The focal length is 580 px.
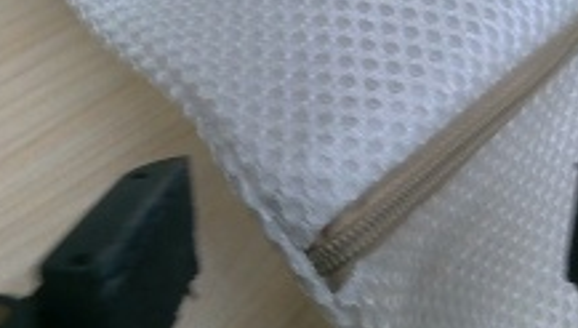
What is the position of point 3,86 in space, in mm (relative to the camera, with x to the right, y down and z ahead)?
(-78, -21, 164)

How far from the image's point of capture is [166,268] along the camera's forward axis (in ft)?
0.270

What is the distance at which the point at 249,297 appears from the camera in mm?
140

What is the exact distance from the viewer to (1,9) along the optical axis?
17.7cm

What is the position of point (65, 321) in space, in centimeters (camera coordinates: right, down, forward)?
(-2.5, 1.8, 6.7)

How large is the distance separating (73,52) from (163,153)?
44 millimetres

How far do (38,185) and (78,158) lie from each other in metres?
0.012

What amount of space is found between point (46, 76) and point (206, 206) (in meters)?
0.061

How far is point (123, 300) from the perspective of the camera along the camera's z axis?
69 mm

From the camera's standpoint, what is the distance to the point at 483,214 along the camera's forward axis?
12.2 centimetres

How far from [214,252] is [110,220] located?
0.071 metres

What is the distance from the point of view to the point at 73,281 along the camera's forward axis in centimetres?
6.6

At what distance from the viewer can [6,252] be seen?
142mm

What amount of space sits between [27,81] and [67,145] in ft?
0.081

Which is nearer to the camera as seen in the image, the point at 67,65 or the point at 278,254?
the point at 278,254

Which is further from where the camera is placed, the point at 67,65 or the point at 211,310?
the point at 67,65

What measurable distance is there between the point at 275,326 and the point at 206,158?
1.86 inches

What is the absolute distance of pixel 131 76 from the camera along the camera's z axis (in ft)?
0.551

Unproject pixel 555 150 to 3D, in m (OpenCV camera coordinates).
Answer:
(0.063, -0.003, 0.131)

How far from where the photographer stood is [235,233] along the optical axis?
0.147 meters
